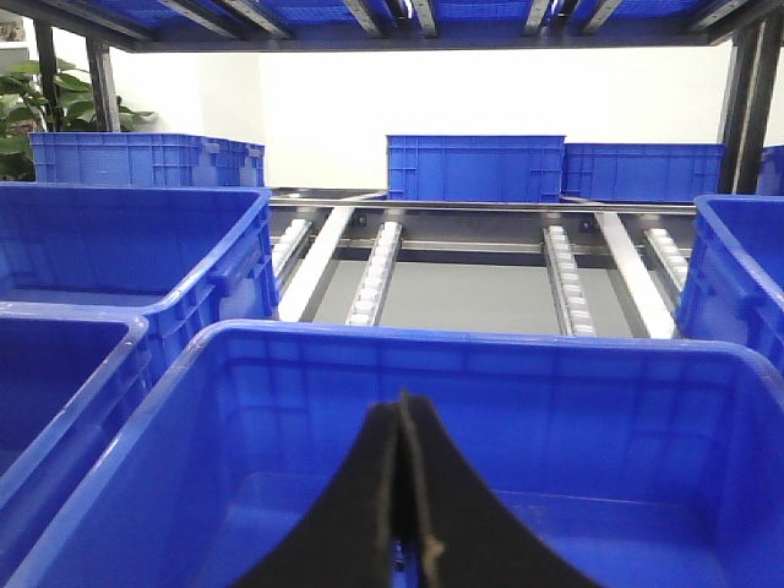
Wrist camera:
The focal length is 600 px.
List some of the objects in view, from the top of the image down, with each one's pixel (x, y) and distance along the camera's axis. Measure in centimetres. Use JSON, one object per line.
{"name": "blue plastic bin", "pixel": [88, 158], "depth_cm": 155.5}
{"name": "blue plastic bin", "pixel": [420, 168], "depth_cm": 148.2}
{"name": "blue plastic bin", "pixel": [251, 168], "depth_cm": 192.8}
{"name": "blue plastic bin", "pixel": [609, 172], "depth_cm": 176.2}
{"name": "blue plastic bin", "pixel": [771, 181], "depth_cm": 177.9}
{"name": "metal roller rack", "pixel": [325, 240], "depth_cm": 102.9}
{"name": "blue plastic bin", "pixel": [185, 261], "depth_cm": 85.1}
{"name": "blue plastic bin", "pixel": [734, 292], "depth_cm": 58.2}
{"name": "blue plastic bin", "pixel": [70, 379], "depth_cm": 54.3}
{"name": "blue plastic bin", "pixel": [641, 463], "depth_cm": 50.2}

